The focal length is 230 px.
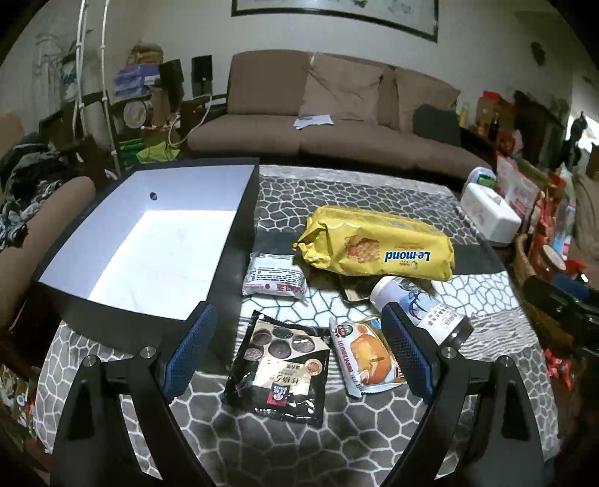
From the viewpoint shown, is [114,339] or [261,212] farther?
[261,212]

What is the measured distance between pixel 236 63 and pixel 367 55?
100.1cm

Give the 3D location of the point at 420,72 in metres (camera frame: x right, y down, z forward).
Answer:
(0.958, -1.307, 1.252)

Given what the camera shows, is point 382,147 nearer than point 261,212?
No

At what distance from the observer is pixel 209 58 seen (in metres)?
1.266

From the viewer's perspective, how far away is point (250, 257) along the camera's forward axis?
34.5cm

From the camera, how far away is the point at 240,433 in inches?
6.62

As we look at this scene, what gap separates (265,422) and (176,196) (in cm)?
44.5

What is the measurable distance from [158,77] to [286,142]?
4.304 ft

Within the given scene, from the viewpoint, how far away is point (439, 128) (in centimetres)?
127.2

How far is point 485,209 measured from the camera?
1.380 ft

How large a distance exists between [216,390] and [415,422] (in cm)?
22.9

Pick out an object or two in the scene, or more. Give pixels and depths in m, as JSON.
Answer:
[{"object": "small white packet", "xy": [275, 279], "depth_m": 0.295}, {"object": "black cookie packet", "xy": [279, 365], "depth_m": 0.222}, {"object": "orange cake packet", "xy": [369, 354], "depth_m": 0.212}, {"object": "yellow Le-mond biscuit pack", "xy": [378, 247], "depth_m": 0.281}]

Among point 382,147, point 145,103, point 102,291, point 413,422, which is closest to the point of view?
point 413,422

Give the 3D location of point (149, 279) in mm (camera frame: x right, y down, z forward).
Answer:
(-238, 63, 313)

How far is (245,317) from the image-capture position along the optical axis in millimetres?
283

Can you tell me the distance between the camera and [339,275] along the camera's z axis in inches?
13.31

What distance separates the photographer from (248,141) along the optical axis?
1.078 metres
